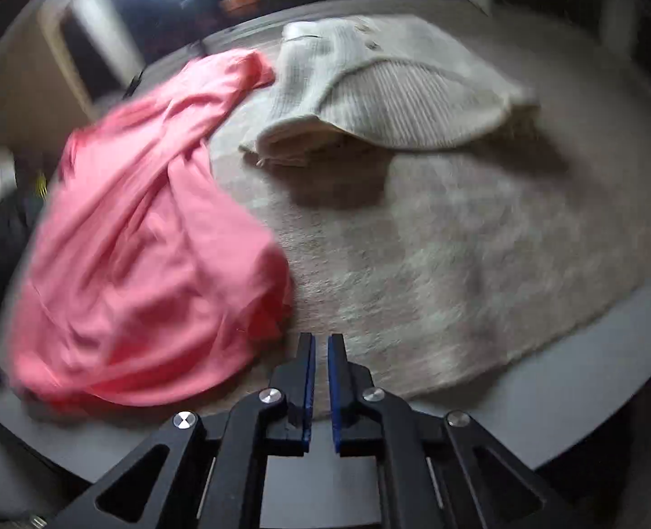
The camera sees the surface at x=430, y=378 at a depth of one hundred fifty-seven millimetres.
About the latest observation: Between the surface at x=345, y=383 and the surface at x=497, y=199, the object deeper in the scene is the surface at x=497, y=199.
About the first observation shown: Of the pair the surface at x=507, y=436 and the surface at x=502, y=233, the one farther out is the surface at x=502, y=233.
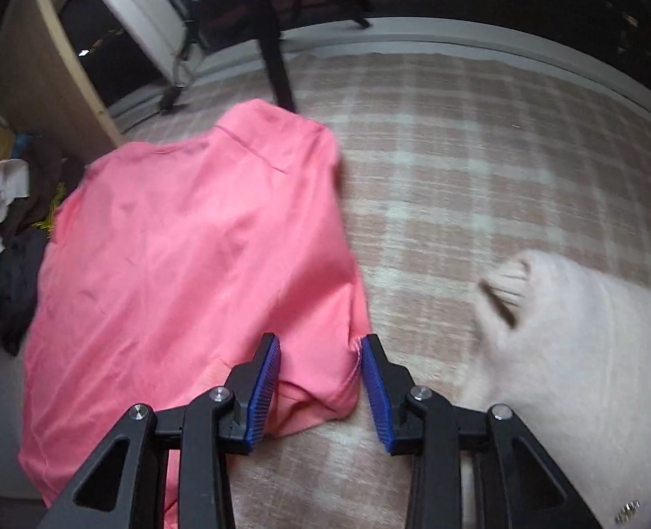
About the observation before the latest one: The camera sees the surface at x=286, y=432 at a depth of seventy-seven millimetres.
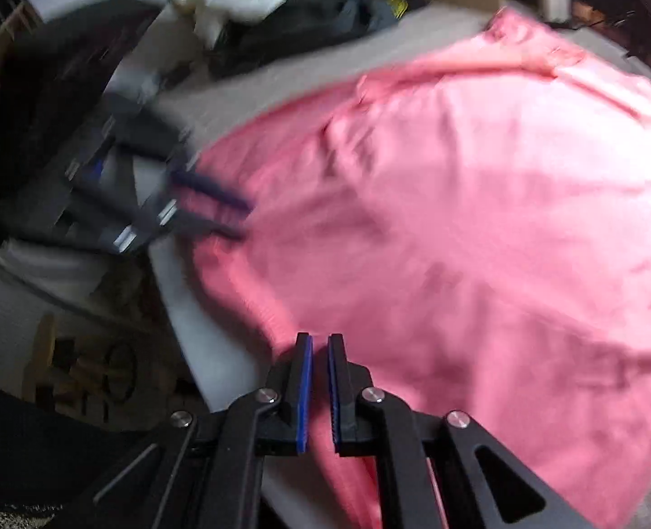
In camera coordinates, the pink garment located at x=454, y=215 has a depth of one hundred forty millimetres.
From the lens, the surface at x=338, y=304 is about one hundred thirty-seven millimetres away.
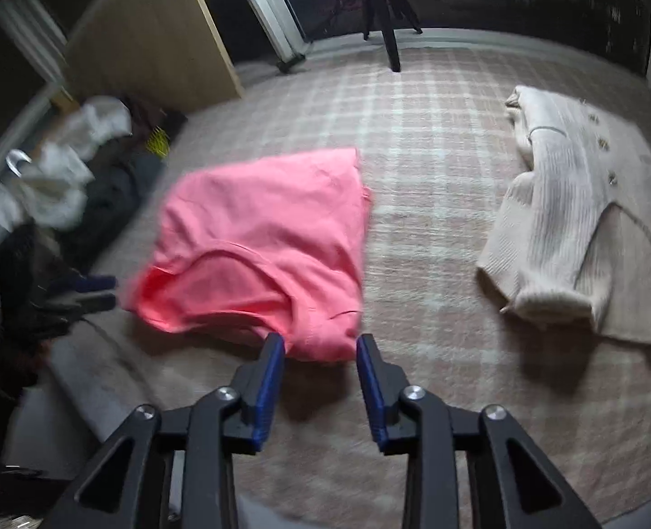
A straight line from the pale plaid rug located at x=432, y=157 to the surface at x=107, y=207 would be five hundred forty millimetres long.
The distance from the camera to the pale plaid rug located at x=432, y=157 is three hundred ten millimetres.
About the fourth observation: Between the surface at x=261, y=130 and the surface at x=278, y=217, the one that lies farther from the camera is the surface at x=261, y=130.
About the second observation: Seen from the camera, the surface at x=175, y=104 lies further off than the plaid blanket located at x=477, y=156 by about one hundred fifty-five millimetres.
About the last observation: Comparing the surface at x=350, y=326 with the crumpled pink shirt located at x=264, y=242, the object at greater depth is the crumpled pink shirt located at x=264, y=242.
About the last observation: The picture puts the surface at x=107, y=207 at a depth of three hundred ninety-one millimetres.
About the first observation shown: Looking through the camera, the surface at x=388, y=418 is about seventy-eight millimetres away.
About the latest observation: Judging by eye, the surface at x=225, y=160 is four hundred thirty-two millimetres from the camera.
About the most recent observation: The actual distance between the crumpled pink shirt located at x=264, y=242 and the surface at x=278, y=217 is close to thirty-four millimetres.
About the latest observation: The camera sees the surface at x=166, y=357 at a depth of two hundred ninety-eight millimetres.
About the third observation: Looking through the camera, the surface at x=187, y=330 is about one hundred sixty-eight millimetres away.
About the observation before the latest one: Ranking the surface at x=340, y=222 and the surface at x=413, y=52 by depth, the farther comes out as the surface at x=413, y=52.
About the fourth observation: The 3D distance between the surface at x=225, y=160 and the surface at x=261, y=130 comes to eighty-four millimetres.
